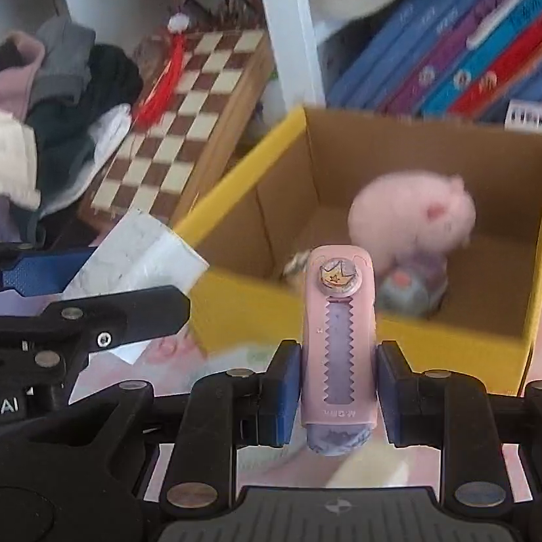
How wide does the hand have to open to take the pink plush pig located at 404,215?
6.9cm
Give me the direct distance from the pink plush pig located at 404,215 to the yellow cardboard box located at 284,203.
11.9cm
